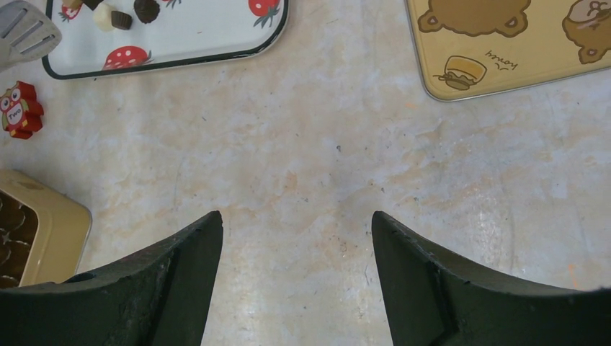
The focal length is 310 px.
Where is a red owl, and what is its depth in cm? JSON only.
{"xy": [19, 107], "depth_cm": 41.7}
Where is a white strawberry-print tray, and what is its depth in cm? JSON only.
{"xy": [210, 30], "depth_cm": 35.0}
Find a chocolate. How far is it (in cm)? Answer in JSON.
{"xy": [145, 17], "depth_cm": 37.5}
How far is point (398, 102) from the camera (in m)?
0.283
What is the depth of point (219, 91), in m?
0.344
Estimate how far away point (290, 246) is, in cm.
30.3
